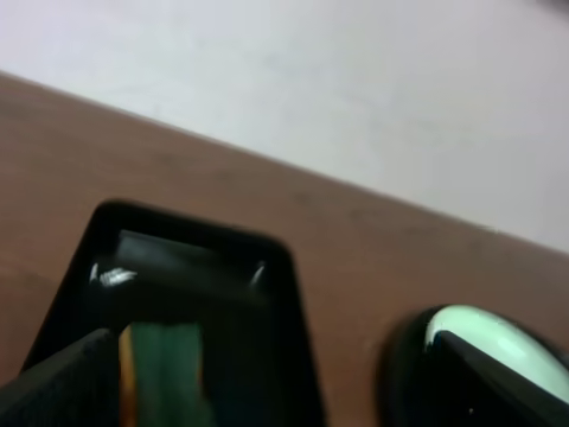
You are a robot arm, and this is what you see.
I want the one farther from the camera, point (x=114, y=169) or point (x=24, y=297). Point (x=114, y=169) is farther.
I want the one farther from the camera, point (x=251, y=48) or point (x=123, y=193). Point (x=251, y=48) is farther.
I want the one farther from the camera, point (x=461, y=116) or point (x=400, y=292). Point (x=461, y=116) is farther.
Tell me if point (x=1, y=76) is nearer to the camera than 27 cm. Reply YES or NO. NO
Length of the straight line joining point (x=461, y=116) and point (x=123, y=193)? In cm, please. They're about 52.1 cm apart.
